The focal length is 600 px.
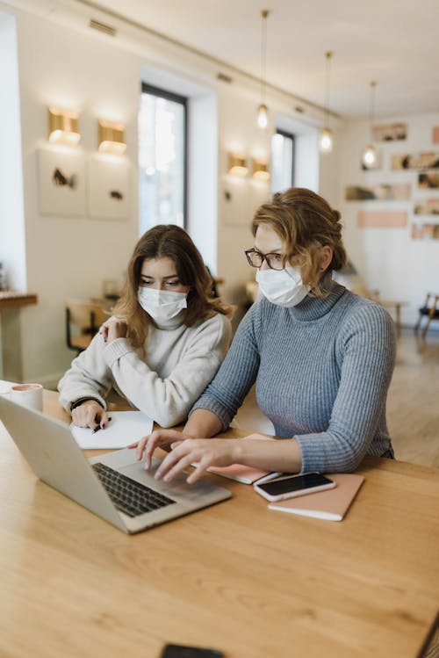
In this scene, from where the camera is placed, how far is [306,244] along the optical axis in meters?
1.46

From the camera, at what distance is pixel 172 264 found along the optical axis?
1.81 m

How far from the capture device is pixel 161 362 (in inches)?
74.7

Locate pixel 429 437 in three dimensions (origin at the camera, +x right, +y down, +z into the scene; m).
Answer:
(1.36, 0.70, 3.89)

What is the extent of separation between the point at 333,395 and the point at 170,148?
5.68m

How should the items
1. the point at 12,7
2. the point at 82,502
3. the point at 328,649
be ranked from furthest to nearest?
the point at 12,7, the point at 82,502, the point at 328,649

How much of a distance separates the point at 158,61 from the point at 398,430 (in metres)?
3.93

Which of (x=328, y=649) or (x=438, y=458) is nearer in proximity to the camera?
(x=328, y=649)

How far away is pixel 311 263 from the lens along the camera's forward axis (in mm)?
1446

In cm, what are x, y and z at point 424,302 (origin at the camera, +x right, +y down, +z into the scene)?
(296, -38, 870)

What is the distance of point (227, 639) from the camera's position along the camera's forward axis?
76 centimetres

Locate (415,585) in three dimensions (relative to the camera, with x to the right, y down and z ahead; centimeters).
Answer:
(29, 37, 88)

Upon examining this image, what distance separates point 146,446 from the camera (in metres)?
1.29

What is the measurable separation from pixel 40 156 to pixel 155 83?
2107mm

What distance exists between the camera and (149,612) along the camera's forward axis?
811mm

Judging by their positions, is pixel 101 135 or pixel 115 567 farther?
pixel 101 135

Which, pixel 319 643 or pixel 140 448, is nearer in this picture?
pixel 319 643

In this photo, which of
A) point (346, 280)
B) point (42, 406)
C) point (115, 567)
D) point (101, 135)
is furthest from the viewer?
point (346, 280)

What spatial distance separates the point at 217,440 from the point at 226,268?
5.87 m

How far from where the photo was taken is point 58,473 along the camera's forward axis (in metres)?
1.12

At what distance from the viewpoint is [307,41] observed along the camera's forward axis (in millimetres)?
5477

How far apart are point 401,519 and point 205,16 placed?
478cm

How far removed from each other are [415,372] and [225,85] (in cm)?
364
